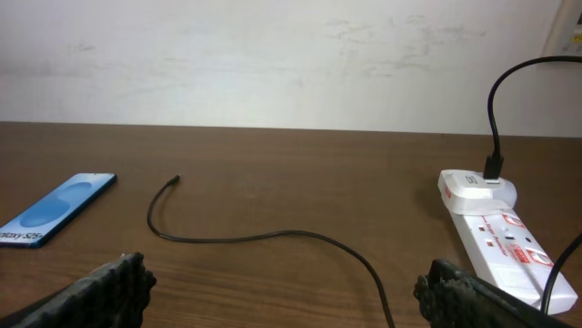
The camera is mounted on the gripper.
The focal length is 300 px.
[request] Distance from the jaw tips to the phone along the approach axis? Roughly is fine.
[reply] 22 cm
[request] how far is the white adapter at (x=510, y=260) away from the gripper tips
Roughly is fine.
[reply] 28 cm
[request] need to line the fingers up with the phone, which way, left or right?
[reply] left
